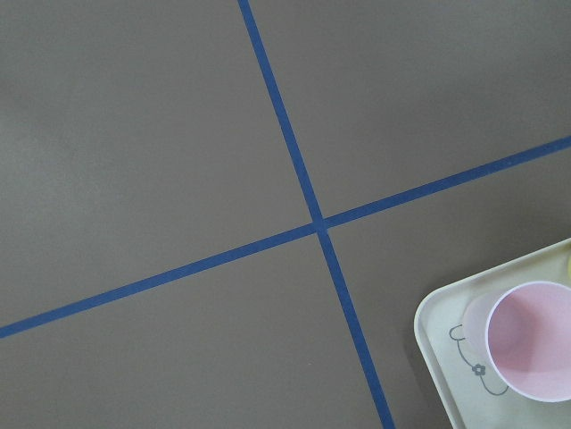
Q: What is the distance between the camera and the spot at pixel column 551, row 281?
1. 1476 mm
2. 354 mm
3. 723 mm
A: 2. 354 mm
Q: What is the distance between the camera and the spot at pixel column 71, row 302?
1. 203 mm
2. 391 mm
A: 2. 391 mm
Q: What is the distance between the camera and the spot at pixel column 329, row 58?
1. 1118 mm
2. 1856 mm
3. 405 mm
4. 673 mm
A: 3. 405 mm
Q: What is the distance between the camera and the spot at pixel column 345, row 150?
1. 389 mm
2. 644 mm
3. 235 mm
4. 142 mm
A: 1. 389 mm
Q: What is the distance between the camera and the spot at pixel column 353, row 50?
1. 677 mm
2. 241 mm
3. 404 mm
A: 3. 404 mm
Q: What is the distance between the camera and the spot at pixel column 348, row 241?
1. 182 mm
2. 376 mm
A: 2. 376 mm
